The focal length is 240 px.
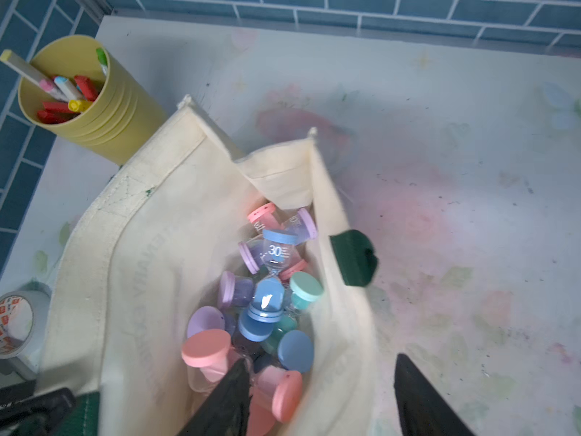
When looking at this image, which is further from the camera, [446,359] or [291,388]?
[446,359]

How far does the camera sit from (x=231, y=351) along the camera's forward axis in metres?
0.264

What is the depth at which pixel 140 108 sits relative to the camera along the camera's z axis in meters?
0.361

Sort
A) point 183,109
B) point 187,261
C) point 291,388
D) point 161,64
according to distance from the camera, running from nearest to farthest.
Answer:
point 183,109 < point 291,388 < point 187,261 < point 161,64

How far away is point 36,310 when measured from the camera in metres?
0.421

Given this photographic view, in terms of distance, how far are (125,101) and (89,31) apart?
38.6 cm

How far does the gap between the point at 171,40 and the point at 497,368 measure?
30.23 inches

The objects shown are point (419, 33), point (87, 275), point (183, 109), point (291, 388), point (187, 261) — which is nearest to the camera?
point (183, 109)

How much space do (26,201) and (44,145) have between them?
104mm

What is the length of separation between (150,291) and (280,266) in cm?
14.3

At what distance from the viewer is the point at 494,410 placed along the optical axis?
29.1cm

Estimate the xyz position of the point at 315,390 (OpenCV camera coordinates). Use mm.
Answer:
(24, 150, 224)

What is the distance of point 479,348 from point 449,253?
12.5 cm

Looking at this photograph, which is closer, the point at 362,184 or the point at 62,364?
the point at 62,364

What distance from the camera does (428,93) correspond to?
0.402 m

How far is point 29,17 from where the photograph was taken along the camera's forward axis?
492 mm

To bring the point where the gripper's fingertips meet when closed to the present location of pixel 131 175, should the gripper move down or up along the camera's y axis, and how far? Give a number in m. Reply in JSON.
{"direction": "up", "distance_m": 0.082}

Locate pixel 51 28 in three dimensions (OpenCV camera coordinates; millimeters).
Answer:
(-447, -334, 520)

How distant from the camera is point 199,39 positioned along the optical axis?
513 mm

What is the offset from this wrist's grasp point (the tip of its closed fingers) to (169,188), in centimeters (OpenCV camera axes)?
(-11.2, -7.6, 12.9)

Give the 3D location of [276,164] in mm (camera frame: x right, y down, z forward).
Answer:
(-9, -38, 191)

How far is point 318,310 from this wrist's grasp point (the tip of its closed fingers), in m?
0.206

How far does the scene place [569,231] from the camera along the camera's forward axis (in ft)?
1.037

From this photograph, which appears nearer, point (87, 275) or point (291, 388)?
point (87, 275)

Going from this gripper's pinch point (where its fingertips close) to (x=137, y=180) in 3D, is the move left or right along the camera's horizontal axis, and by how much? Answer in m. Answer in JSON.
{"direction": "left", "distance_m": 0.125}

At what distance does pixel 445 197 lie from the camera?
0.358 meters

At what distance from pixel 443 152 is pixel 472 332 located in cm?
25.4
